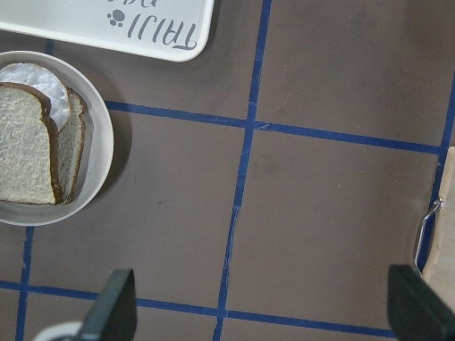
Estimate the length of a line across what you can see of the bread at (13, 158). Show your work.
Physical span: about 13.3 cm
Edge pixels: (13, 84), (13, 201)
Span in the image = 201 - 84 = 117 px
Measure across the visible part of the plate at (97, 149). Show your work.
Physical span: about 19.9 cm
Edge pixels: (26, 52), (26, 225)
Span in the image = 225 - 52 = 173 px
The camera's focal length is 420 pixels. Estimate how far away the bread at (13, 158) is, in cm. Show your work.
Distance from the camera = focal length * physical span / span in the image = 420 * 13.3 / 117 = 47.7 cm
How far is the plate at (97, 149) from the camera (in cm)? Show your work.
Distance from the camera = focal length * physical span / span in the image = 420 * 19.9 / 173 = 48.3 cm
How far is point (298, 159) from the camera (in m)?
0.499
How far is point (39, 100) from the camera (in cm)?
44.7
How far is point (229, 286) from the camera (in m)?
0.512
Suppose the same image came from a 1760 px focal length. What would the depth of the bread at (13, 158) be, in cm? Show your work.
Distance from the camera = focal length * physical span / span in the image = 1760 * 13.3 / 117 = 200.1 cm
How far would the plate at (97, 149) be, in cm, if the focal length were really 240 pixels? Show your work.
Distance from the camera = focal length * physical span / span in the image = 240 * 19.9 / 173 = 27.6 cm
